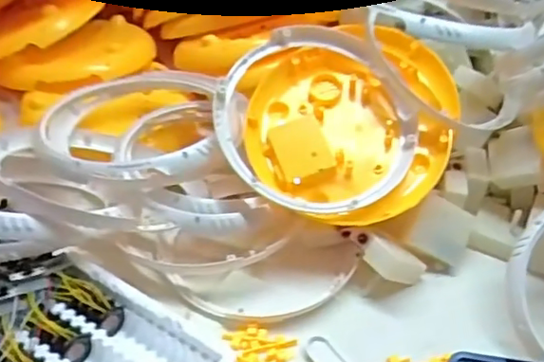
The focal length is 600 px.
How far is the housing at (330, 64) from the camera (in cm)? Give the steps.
Endpoints: (245, 116), (459, 115)
Physical size: about 20.0 cm
Size in pixels = sqrt((459 - 245)^2 + (116 - 115)^2) = 214 px
Depth = focal length * physical size / size in pixels = 600 * 20.0 / 214 = 56.1 cm
